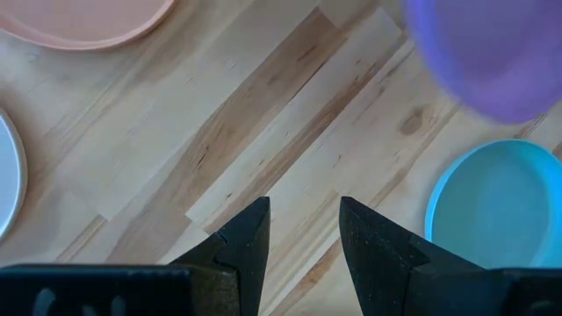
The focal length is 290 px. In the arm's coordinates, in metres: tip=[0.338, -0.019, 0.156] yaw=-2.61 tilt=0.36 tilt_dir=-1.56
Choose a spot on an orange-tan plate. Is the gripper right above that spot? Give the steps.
Orange-tan plate: pixel (63, 25)
Going straight down, the gripper lands at: (261, 174)
Gap right in the picture ≈ -0.166 m
Gap up in the picture ≈ 0.128 m
Picture right, in the arm's axes = (cos(yaw), sin(yaw)) = (cos(-2.61), sin(-2.61)) = (-0.862, -0.507)
Picture up, in the arm's axes = (-sin(yaw), cos(yaw)) = (0.507, -0.862)
Move = gap right * picture right + gap up * picture up = -0.166 * (-0.862, -0.507) + 0.128 * (0.507, -0.862) = (0.208, -0.026) m
Goal = tip + move = (0.338, -0.019) + (0.208, -0.026) = (0.546, -0.045) m
Distance to move = sqrt(0.208^2 + (-0.026)^2) = 0.210 m
Lined up (within 0.02 m)? 0.210 >= 0.02, so no
